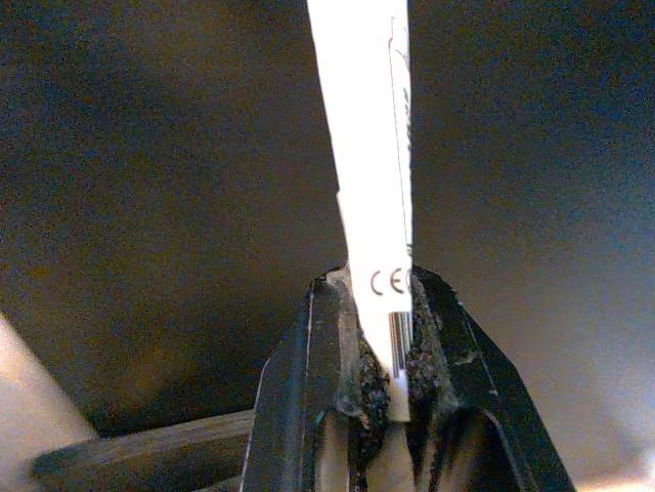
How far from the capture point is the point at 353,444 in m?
0.062

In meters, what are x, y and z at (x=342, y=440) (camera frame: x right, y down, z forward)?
(0.002, 0.029, 0.061)

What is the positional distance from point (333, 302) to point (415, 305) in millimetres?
15

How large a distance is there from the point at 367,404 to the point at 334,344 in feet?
0.037

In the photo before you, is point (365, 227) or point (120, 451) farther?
point (120, 451)

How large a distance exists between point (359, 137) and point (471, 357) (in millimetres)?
39

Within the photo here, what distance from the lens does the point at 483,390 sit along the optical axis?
6.2cm

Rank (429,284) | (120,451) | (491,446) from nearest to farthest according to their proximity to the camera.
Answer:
1. (491,446)
2. (429,284)
3. (120,451)

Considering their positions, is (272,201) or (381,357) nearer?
(381,357)

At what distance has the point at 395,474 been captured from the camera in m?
0.070

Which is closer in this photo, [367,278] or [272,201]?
[367,278]

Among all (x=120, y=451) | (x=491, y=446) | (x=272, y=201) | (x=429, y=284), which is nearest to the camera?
(x=491, y=446)

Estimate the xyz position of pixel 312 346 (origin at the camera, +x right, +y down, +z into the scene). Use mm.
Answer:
(-2, 17, 68)

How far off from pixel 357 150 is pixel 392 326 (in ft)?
0.096

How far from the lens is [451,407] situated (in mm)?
61

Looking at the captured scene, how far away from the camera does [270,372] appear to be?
0.219ft

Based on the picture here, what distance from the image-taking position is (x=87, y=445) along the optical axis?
407mm

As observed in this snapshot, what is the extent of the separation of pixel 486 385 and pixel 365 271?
2.5 centimetres

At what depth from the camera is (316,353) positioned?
6.7 cm

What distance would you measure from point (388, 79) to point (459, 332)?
43 mm

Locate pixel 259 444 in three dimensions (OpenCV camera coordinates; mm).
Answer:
(-10, 29, 60)

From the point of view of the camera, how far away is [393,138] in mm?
66

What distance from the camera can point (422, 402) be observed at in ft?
0.217
